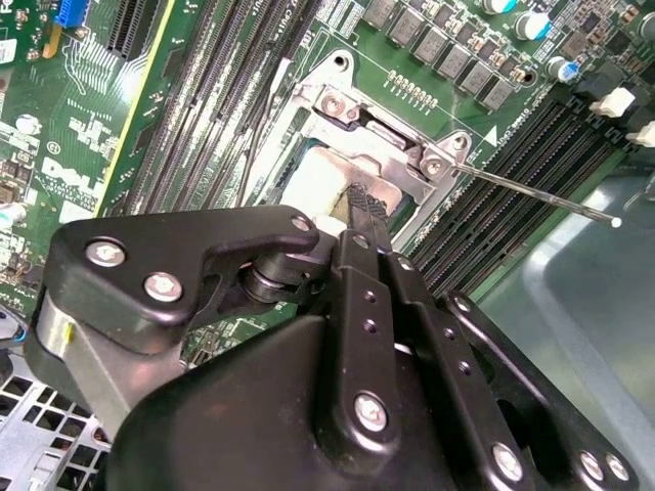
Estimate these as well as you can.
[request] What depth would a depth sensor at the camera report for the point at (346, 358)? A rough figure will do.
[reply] 70 mm.
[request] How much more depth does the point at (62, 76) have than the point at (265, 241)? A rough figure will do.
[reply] 49 mm.
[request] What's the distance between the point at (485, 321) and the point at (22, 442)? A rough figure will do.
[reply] 255 mm.
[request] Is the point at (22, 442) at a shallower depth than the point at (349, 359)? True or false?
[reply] False.
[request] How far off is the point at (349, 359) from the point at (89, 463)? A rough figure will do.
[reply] 237 mm.
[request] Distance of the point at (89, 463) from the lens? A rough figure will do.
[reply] 229 mm.
